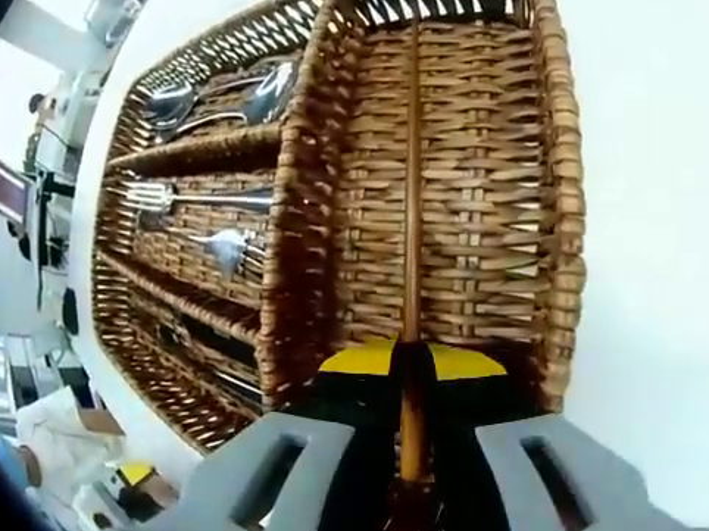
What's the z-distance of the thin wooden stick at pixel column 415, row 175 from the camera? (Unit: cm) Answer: Somewhere near 12.2 cm.
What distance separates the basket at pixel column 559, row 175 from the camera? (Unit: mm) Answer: 62 mm, roughly.
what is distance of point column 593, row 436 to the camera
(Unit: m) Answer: That's 0.096 m.
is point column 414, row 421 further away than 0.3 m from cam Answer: no
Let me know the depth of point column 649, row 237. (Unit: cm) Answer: Point column 649, row 237 sits about 8.7 cm away.
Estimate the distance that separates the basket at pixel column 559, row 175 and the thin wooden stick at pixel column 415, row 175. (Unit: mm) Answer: About 67 mm.
